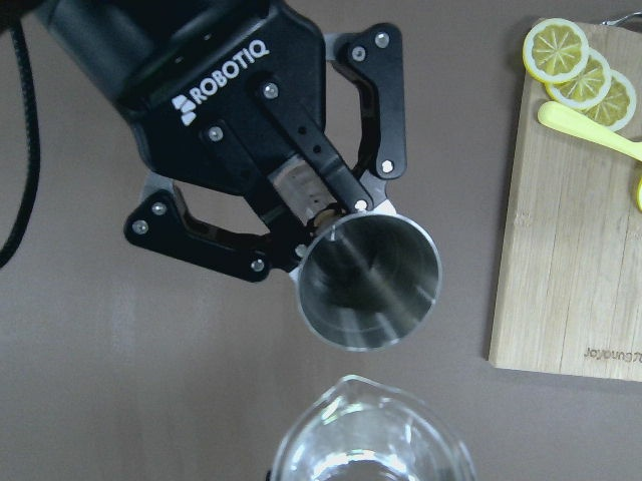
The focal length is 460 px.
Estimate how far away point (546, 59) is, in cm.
41.6
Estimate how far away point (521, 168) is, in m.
0.43
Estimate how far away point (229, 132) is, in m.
0.18
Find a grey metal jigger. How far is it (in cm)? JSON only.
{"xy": [368, 276], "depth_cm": 18.4}
